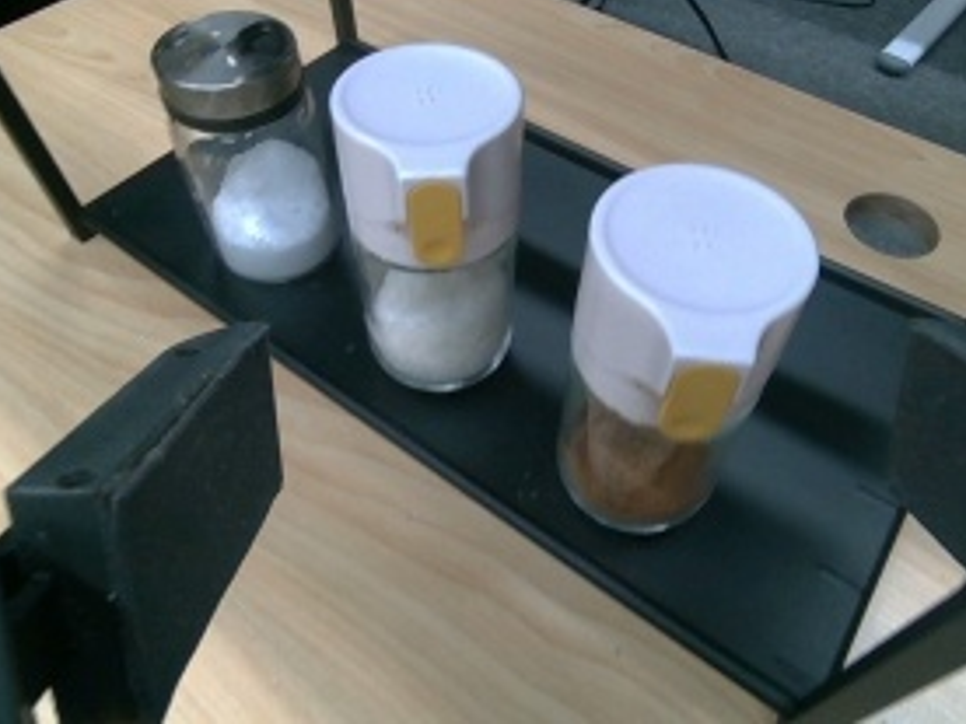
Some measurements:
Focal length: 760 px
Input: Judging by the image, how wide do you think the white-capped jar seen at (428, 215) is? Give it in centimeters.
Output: 5.6 centimeters
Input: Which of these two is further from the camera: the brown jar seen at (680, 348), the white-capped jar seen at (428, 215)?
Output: the white-capped jar
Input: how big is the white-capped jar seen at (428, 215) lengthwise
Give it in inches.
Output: 5.1 inches
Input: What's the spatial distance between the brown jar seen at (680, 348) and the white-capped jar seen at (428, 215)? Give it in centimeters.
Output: 8.3 centimeters
